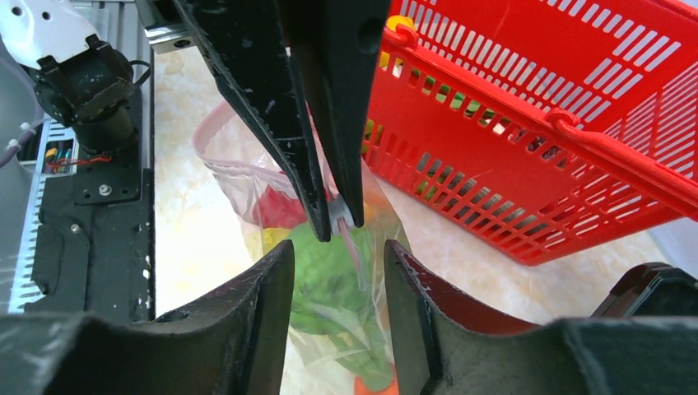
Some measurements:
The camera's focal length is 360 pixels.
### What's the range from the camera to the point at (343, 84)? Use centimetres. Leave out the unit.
9.8

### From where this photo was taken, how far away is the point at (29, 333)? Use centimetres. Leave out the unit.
3.2

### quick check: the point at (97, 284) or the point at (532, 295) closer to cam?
point at (97, 284)

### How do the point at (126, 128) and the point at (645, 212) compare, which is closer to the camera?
point at (645, 212)

